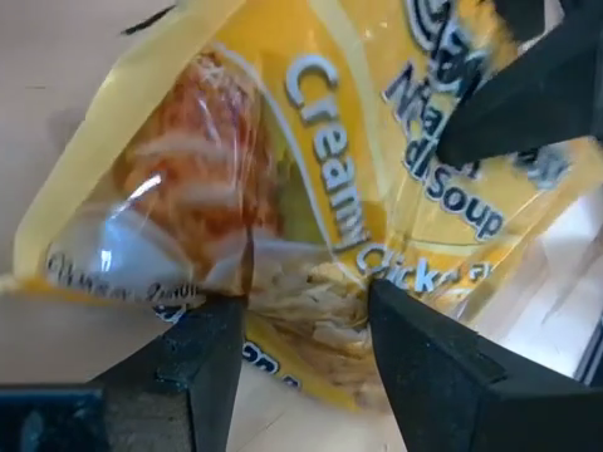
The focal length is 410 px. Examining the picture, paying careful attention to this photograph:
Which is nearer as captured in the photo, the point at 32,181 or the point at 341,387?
the point at 32,181

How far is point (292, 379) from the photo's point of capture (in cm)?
11.3

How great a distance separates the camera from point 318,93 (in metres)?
0.094

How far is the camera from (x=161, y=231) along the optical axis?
0.087 metres

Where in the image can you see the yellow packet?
[279, 239]

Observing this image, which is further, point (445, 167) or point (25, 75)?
point (445, 167)

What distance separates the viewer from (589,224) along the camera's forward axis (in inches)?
10.02

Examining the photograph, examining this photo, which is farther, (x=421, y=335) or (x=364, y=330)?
(x=364, y=330)

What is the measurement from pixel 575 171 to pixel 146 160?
0.422 feet

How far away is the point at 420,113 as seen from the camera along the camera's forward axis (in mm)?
107

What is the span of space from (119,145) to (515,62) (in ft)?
0.322

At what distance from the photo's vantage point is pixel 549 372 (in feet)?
0.214

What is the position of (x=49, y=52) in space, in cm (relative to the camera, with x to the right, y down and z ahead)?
(-5.2, -3.6, 8.0)

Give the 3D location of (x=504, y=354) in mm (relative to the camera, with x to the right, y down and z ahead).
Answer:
(33, 21, 69)

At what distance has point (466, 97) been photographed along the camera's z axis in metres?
0.111

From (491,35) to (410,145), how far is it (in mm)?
34

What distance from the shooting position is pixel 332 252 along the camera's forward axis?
10.0 centimetres

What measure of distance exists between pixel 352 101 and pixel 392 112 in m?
0.012
